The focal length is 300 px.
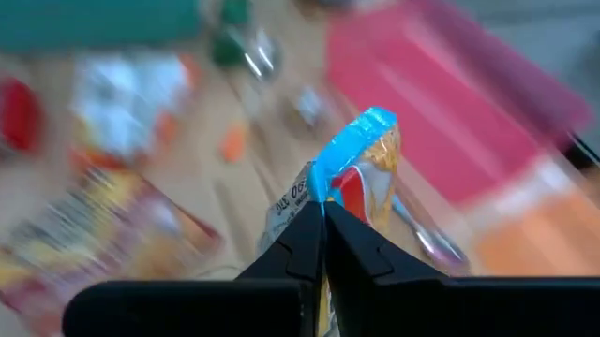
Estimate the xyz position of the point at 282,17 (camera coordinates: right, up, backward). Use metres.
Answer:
(-0.023, 0.220, -0.448)

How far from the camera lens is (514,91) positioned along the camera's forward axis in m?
0.38

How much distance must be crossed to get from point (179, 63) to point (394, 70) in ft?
0.91

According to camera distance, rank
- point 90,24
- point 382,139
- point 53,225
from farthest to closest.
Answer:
point 90,24
point 53,225
point 382,139

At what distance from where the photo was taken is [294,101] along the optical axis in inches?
14.30

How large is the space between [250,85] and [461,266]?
0.957 feet

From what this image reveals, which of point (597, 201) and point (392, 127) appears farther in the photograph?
point (597, 201)

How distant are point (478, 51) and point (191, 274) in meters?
0.43

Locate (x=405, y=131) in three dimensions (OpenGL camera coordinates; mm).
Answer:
(127, 42, -363)

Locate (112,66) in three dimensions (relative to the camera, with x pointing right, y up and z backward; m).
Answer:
(-0.184, 0.099, -0.301)

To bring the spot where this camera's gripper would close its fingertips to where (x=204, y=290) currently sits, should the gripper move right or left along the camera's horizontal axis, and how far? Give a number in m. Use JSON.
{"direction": "left", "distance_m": 0.021}

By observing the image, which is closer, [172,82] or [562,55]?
[172,82]

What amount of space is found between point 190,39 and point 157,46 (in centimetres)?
4.2

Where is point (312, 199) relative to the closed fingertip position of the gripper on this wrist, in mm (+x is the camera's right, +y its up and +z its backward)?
(-5, 6, -8)

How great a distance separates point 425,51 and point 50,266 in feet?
1.60

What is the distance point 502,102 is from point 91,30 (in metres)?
0.50

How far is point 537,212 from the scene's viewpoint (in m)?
0.33

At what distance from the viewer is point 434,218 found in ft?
1.00

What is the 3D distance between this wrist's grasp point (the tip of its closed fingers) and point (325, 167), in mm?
25

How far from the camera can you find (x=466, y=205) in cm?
32.0

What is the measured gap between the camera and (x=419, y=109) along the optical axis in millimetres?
387

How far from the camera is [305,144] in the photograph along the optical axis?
33.3 cm

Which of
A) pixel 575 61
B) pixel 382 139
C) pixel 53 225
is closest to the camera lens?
pixel 382 139

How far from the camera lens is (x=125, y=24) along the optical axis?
332 millimetres

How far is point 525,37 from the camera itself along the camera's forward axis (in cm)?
220.1

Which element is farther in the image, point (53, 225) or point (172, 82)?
point (172, 82)

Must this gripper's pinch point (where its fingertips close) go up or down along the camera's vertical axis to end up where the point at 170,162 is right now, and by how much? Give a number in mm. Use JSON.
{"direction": "up", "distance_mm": 23}
